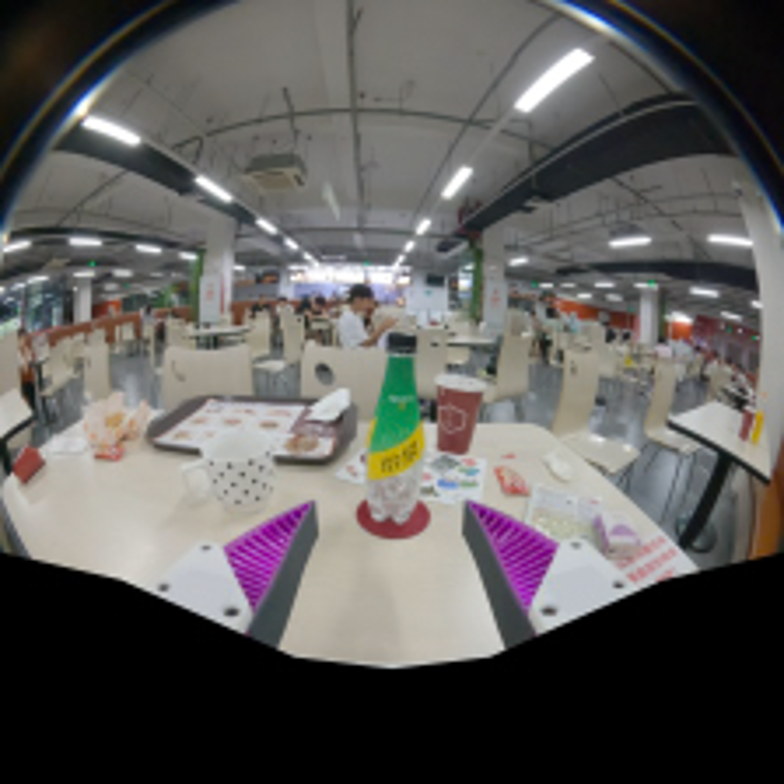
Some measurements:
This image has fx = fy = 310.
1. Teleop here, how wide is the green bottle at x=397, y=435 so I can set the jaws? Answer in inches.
2.0
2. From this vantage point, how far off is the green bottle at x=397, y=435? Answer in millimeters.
288
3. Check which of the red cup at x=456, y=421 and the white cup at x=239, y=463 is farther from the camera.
red cup
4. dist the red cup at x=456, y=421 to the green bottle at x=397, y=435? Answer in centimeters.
23.4
